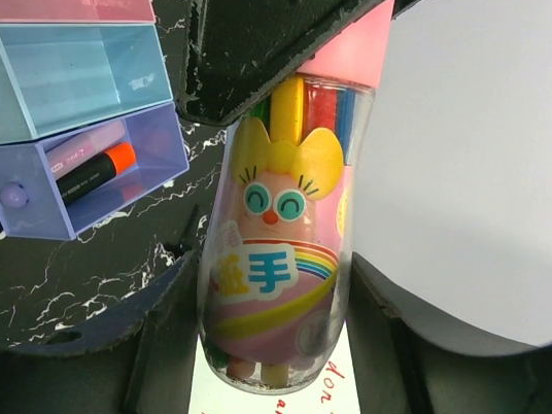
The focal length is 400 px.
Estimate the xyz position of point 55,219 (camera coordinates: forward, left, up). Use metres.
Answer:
(0.295, 0.162, -0.009)

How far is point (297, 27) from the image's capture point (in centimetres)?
8.7

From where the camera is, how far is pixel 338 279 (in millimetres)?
117

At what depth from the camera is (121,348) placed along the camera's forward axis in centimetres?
6.9

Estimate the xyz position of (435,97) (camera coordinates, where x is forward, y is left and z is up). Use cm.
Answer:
(52.7, -20.9, 14.4)

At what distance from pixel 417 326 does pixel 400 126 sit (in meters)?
0.52

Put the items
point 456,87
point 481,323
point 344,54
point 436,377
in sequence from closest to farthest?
point 436,377 < point 344,54 < point 456,87 < point 481,323

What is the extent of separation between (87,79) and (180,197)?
7.45 inches

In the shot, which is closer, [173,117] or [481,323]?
[173,117]

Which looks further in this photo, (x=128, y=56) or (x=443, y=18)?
(x=443, y=18)

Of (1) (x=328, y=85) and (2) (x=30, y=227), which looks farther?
(2) (x=30, y=227)

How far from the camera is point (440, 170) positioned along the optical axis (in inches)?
21.98

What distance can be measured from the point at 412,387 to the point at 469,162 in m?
0.53

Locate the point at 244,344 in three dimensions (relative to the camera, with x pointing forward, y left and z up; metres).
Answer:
(0.114, 0.009, -0.039)

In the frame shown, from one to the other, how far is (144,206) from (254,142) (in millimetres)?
400

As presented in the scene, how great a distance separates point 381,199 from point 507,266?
199 mm

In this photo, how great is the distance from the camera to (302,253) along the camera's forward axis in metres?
0.11

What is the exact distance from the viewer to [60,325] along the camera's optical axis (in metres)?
0.37

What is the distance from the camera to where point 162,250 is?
1.640ft

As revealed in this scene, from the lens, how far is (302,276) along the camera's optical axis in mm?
109

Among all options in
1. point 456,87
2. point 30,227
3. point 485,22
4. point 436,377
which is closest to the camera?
point 436,377

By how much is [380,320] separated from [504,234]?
1.787 ft

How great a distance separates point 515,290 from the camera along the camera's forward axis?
0.58m
